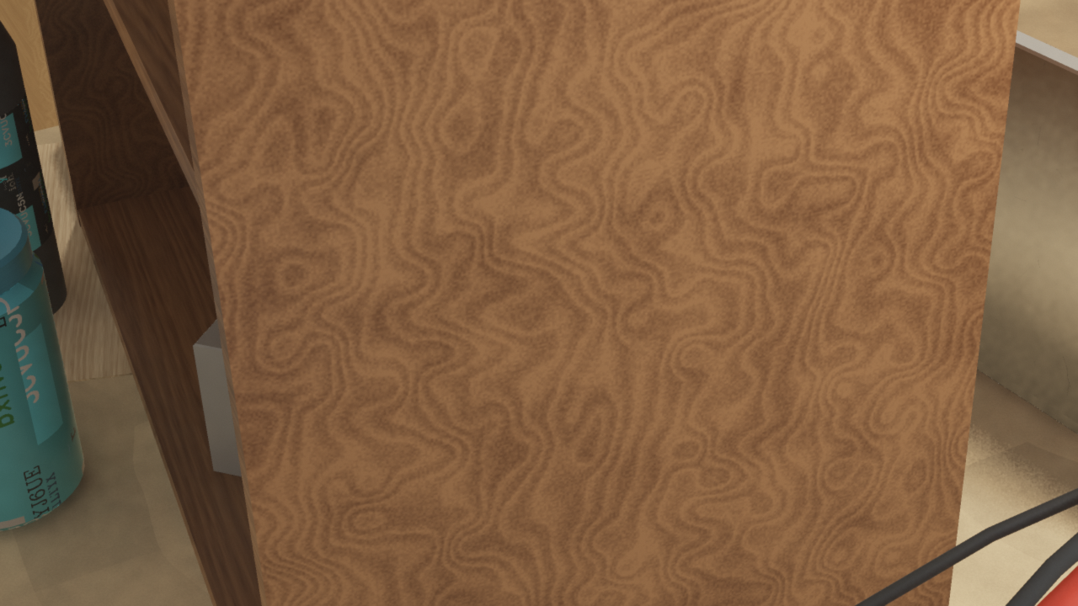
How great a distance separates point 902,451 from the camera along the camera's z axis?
2.028ft

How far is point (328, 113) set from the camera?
47.5 cm

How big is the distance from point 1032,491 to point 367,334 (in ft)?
1.259

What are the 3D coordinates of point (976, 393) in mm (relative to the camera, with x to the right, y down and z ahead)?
(202, 42, 848)

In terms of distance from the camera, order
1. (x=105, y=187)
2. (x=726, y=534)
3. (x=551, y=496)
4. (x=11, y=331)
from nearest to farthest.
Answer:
(x=551, y=496) < (x=726, y=534) < (x=11, y=331) < (x=105, y=187)

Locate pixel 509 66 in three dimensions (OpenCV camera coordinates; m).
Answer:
(-0.008, -0.063, 0.487)

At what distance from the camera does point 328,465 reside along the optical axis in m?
0.533

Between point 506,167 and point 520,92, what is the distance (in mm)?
22

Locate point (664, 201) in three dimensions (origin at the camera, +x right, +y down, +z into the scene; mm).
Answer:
(36, -29, 529)

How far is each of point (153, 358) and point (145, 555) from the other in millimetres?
129

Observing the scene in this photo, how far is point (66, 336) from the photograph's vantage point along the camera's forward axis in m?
0.911

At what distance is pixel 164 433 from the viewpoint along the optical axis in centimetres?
82.3

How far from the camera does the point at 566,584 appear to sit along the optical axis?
0.592 m

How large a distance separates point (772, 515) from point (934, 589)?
8.8cm

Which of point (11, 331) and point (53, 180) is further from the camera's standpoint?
point (53, 180)

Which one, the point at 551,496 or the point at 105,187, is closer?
the point at 551,496

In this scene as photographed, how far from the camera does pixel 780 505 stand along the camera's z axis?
61.0cm

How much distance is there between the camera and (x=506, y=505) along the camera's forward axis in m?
0.566

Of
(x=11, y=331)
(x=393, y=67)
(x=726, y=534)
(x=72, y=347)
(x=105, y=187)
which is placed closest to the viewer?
(x=393, y=67)

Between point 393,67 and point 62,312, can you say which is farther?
point 62,312

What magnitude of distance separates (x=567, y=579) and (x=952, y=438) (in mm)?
142

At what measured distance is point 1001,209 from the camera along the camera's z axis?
0.771 meters

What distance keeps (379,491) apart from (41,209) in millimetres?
422
